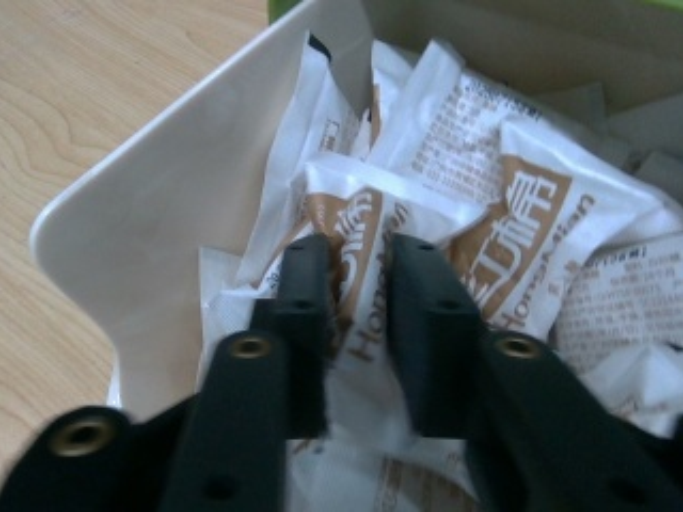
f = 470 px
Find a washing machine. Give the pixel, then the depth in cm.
I can't tell, because I don't see any washing machine.

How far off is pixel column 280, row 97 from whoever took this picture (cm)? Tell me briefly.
About 11.0 centimetres.

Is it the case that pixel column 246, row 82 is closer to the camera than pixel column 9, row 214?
yes

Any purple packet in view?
no

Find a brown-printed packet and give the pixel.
column 344, row 210

